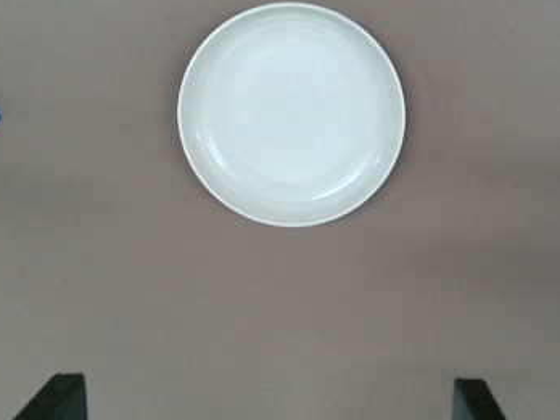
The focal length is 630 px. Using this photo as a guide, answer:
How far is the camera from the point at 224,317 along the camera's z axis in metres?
0.639

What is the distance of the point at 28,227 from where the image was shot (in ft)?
2.056

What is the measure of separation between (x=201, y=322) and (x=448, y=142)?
11.89 inches

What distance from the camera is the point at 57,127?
590mm

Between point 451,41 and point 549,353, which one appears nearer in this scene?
point 451,41

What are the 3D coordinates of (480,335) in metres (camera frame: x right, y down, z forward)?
(0.200, 0.125, 0.619)

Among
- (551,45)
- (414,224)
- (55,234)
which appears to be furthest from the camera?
(55,234)

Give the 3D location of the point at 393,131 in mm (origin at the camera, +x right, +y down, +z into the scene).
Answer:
(100, -70, 542)

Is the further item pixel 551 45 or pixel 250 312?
pixel 250 312

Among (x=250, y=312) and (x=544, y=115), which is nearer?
(x=544, y=115)

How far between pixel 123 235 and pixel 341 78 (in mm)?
262

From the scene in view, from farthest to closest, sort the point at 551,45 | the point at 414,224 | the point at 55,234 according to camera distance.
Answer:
the point at 55,234, the point at 414,224, the point at 551,45

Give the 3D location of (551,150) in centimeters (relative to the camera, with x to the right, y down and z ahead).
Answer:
(24.8, -5.4, 55.2)

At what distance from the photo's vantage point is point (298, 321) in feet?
2.075

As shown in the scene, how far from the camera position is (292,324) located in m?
0.635

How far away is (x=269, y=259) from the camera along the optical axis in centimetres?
61.4

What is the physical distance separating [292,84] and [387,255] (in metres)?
0.188

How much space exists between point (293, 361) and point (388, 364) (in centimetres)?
9.7

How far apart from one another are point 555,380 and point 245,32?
46.0 cm

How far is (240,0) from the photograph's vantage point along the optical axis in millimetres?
535

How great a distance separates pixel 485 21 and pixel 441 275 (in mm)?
242

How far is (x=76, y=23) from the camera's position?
0.554 metres

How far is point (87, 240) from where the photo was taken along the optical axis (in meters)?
0.625
